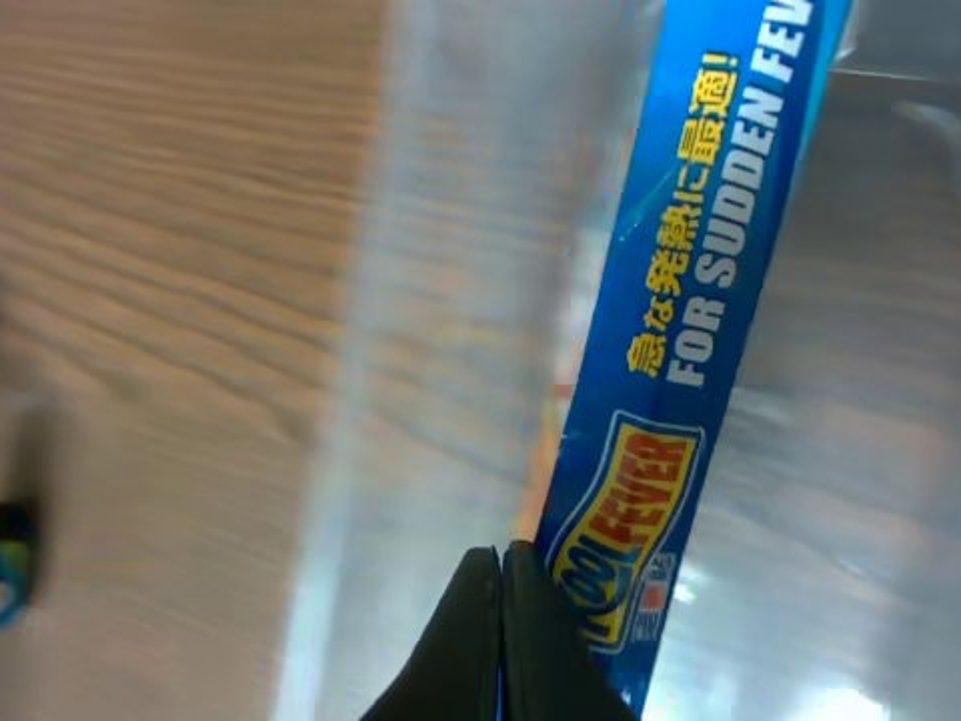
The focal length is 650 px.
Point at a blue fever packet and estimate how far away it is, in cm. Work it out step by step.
Pixel: (743, 57)
Edges: (594, 313), (738, 356)
Span in the image = √((738 - 594)² + (356 - 313)²) = 150 px
Actual span ≈ 2.0 cm
Depth = focal length × actual span / span in the image = 650 × 2.0 / 150 = 8.7 cm
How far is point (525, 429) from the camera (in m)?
0.205
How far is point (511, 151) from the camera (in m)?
0.203
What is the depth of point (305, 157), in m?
0.227
